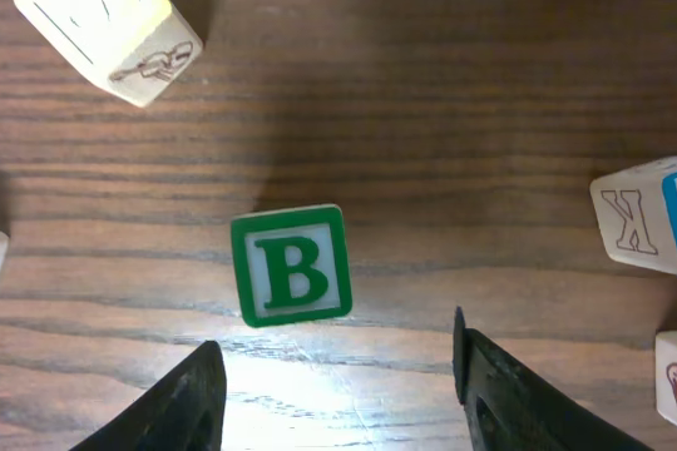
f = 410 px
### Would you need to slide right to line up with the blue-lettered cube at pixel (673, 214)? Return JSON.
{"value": true}

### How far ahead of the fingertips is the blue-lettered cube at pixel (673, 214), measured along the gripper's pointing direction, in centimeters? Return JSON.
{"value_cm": 2.9}

